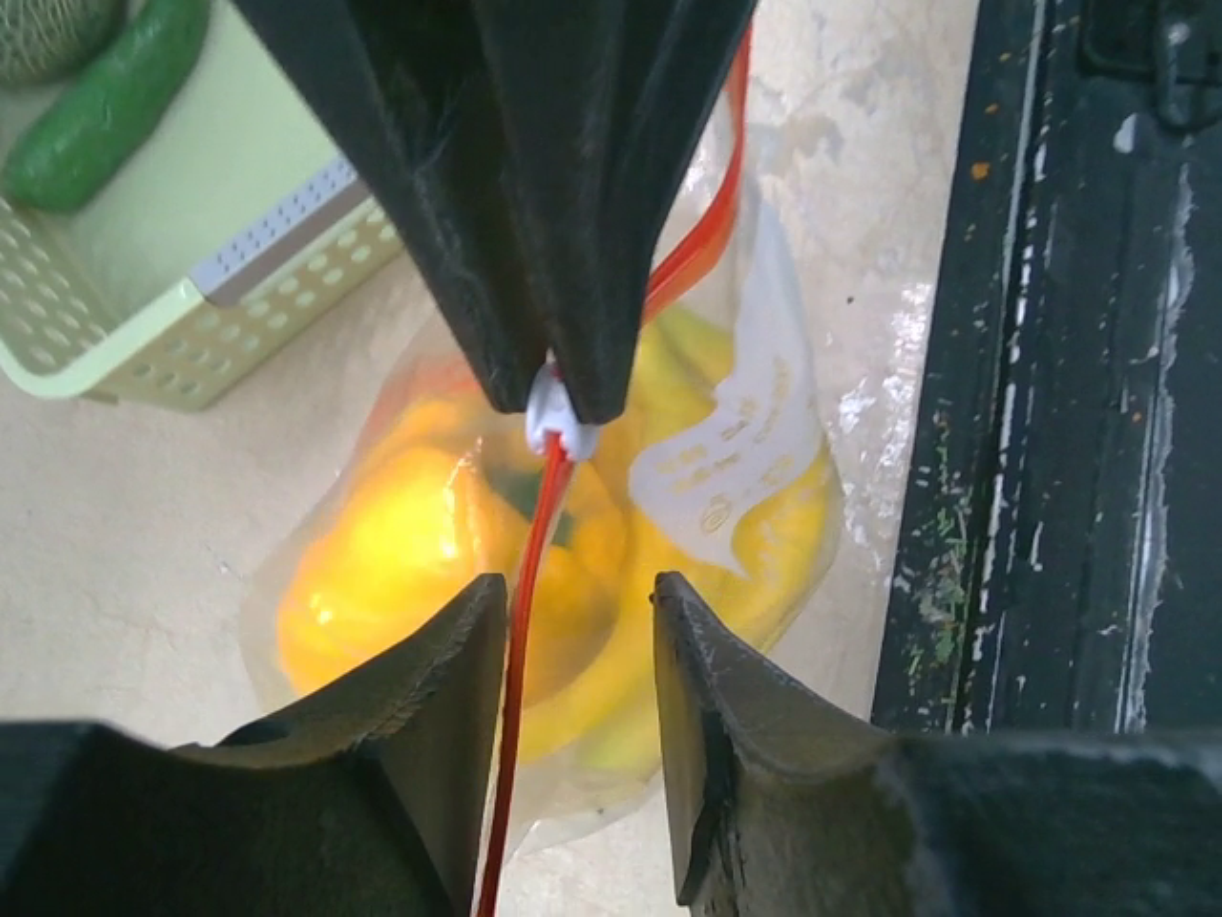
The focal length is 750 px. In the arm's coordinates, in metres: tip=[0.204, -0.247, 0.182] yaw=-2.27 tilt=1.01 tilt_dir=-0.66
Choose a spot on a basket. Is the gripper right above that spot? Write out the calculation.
Basket: at (205, 220)
Spot straight below the gripper: (585, 590)
Gap right in the picture ≈ -0.187 m
Gap up in the picture ≈ 0.164 m
Picture right, in the arm's axes = (cos(yaw), sin(yaw)) = (cos(-2.27), sin(-2.27)) = (-0.644, -0.765)
Picture up, in the arm's axes = (-sin(yaw), cos(yaw)) = (0.765, -0.644)
Move = gap right × picture right + gap up × picture up = -0.187 × (-0.644, -0.765) + 0.164 × (0.765, -0.644) = (0.246, 0.037) m
Target = tip + move = (0.204, -0.247) + (0.246, 0.037) = (0.450, -0.210) m
Length of the move = √(0.246² + 0.037²) = 0.249 m
Lined up (within 0.02 m)? 0.249 ≥ 0.02, so no
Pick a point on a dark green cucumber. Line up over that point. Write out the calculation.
Dark green cucumber: at (107, 113)
Spot straight below the gripper: (585, 590)
Gap right in the picture ≈ -0.219 m
Gap up in the picture ≈ 0.201 m
Picture right, in the arm's axes = (cos(yaw), sin(yaw)) = (cos(-2.27), sin(-2.27)) = (-0.644, -0.765)
Picture up, in the arm's axes = (-sin(yaw), cos(yaw)) = (0.765, -0.644)
Move = gap right × picture right + gap up × picture up = -0.219 × (-0.644, -0.765) + 0.201 × (0.765, -0.644) = (0.295, 0.038) m
Target = tip + move = (0.204, -0.247) + (0.295, 0.038) = (0.499, -0.209) m
Length of the move = √(0.295² + 0.038²) = 0.297 m
Lined up before moving (within 0.02 m)? 0.297 ≥ 0.02, so no
